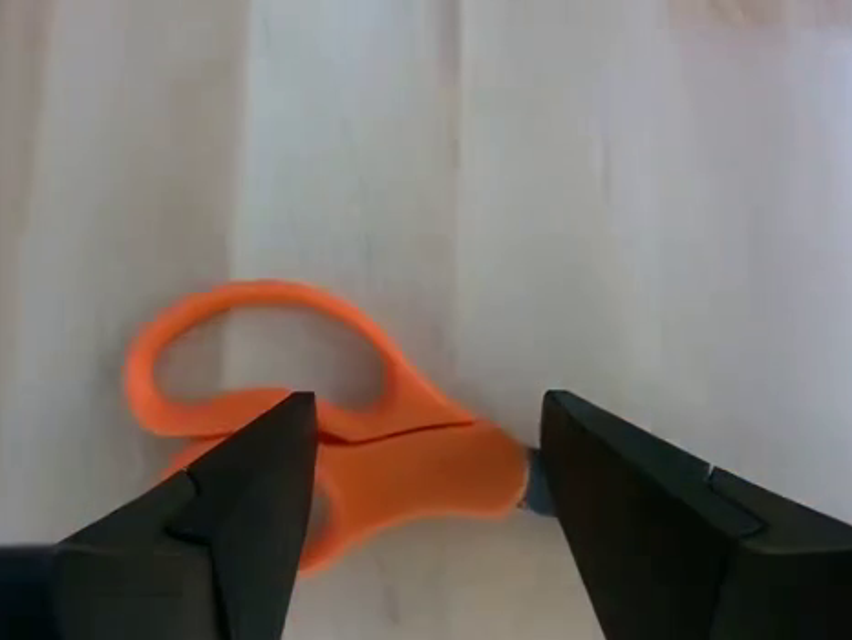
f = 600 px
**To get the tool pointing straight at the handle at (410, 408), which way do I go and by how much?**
Left: 6mm and up: 7mm.

